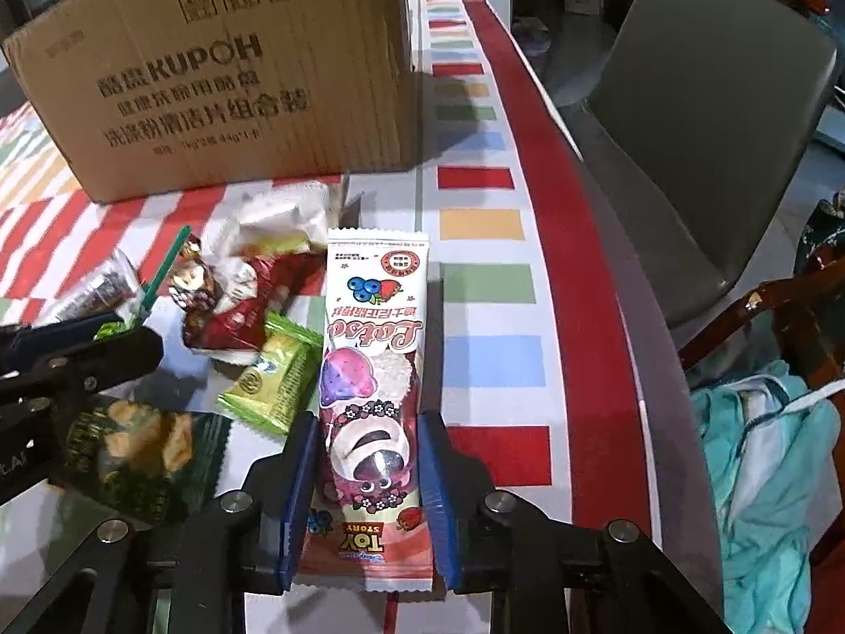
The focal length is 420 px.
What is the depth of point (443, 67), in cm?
30.4
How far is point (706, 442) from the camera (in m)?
0.27
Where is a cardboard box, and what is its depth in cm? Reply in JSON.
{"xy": [252, 47], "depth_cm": 16.2}
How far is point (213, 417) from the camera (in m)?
0.15
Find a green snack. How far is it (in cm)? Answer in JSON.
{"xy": [267, 395], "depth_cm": 14.7}
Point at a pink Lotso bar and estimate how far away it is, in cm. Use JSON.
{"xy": [366, 524], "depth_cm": 10.5}
